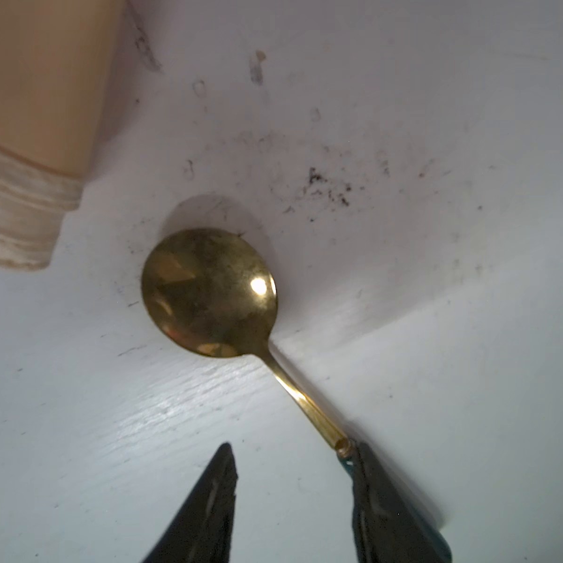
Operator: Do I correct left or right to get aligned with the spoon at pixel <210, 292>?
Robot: left
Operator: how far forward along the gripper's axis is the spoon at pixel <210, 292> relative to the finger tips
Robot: roughly 1.0 in
